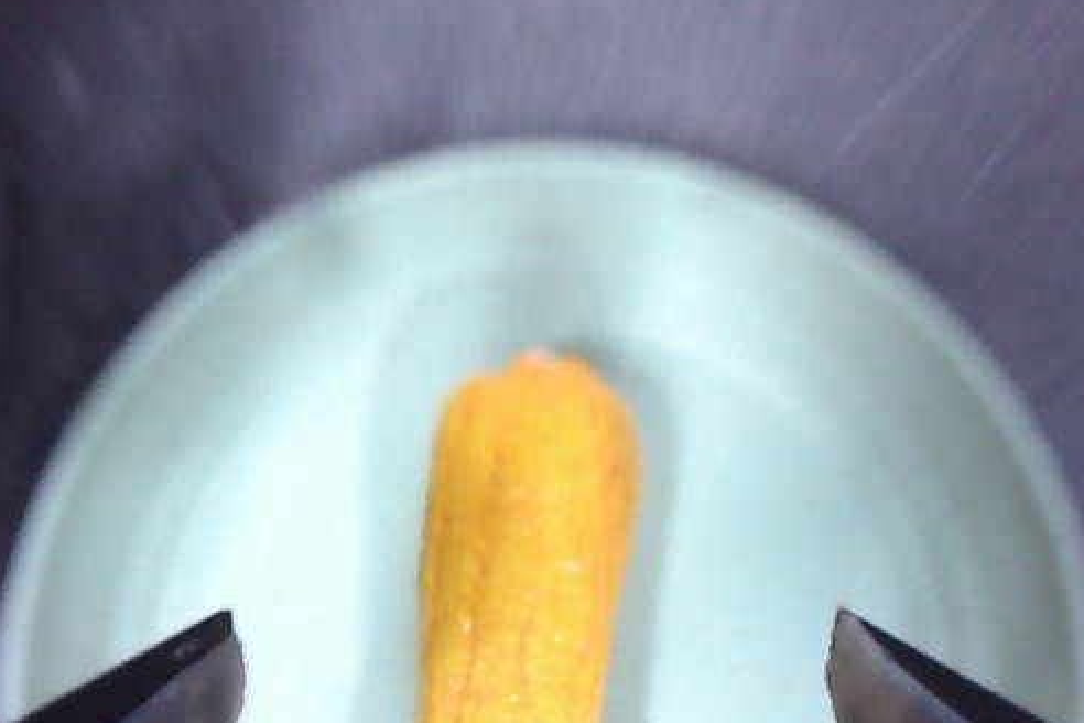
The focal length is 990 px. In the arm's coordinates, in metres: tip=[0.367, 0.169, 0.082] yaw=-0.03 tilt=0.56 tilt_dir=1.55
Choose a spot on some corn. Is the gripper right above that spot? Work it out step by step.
Corn: pixel (523, 644)
Where the gripper would land: (534, 637)
Error right in the picture: about -0.002 m
Error up in the picture: about -0.002 m
Picture right, in the arm's axes = (cos(yaw), sin(yaw)) = (cos(-0.03), sin(-0.03)) = (1.000, -0.030)
Picture up, in the arm's axes = (-sin(yaw), cos(yaw)) = (0.030, 1.000)
Move = error right * picture right + error up * picture up = -0.002 * (1.000, -0.030) + (-0.002) * (0.030, 1.000) = (-0.002, -0.002) m
New position = tip + move = (0.367, 0.169) + (-0.002, -0.002) = (0.365, 0.167) m
Distance to move = sqrt((-0.002)^2 + (-0.002)^2) = 0.003 m
Lined up (within 0.02 m)? 0.003 < 0.02, so yes
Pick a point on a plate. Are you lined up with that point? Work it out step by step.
Plate: pixel (851, 360)
Where the gripper would land: (534, 637)
Error right in the picture: about 0.063 m
Error up in the picture: about 0.056 m
Picture right, in the arm's axes = (cos(yaw), sin(yaw)) = (cos(-0.03), sin(-0.03)) = (1.000, -0.030)
Picture up, in the arm's axes = (-sin(yaw), cos(yaw)) = (0.030, 1.000)
Move = error right * picture right + error up * picture up = 0.063 * (1.000, -0.030) + 0.056 * (0.030, 1.000) = (0.065, 0.054) m
New position = tip + move = (0.367, 0.169) + (0.065, 0.054) = (0.432, 0.223) m
Distance to move = sqrt(0.065^2 + 0.054^2) = 0.085 m
Lined up (within 0.02 m)? 0.085 >= 0.02, so no
